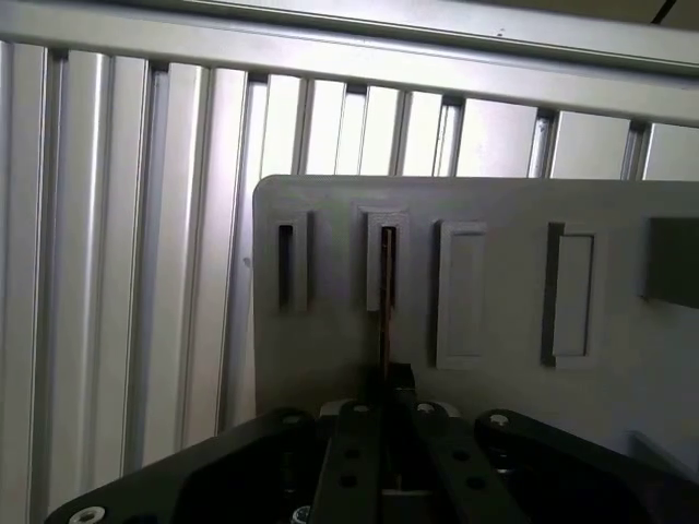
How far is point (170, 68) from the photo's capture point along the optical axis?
171 mm

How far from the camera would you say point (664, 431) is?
184mm

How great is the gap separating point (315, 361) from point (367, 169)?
0.081m

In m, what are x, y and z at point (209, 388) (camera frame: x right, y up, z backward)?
(-0.061, -0.052, -0.185)

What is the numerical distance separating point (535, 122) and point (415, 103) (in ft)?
0.167

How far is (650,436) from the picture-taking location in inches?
7.25

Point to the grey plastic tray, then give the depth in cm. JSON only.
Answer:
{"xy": [497, 213], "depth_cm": 17.1}

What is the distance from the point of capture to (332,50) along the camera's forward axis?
0.562 feet

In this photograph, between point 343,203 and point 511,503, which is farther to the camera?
point 343,203

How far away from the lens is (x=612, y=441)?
0.602ft

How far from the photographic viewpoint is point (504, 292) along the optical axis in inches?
6.85

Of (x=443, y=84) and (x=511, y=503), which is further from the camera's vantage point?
(x=443, y=84)

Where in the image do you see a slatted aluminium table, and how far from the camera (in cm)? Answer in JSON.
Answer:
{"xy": [121, 251], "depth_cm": 17.9}

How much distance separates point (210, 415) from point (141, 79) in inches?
5.61

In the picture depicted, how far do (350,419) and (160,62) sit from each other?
156 millimetres

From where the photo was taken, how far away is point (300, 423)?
10.7 cm

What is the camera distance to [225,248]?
0.179 metres

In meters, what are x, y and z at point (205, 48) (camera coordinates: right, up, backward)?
(-0.057, 0.087, -0.170)
